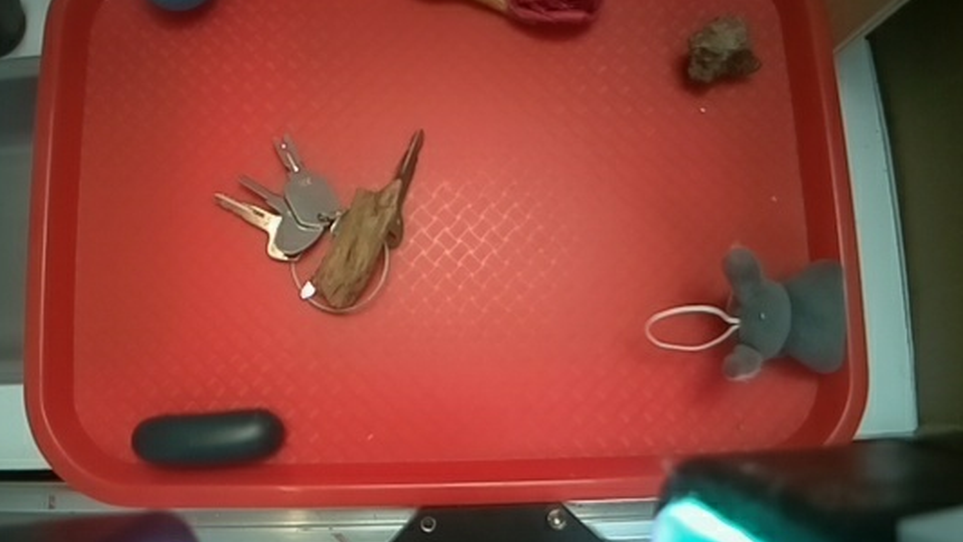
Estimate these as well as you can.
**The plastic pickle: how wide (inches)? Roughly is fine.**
1 inch

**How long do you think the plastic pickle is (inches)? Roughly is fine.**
3 inches

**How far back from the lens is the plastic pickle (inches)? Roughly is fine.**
10 inches

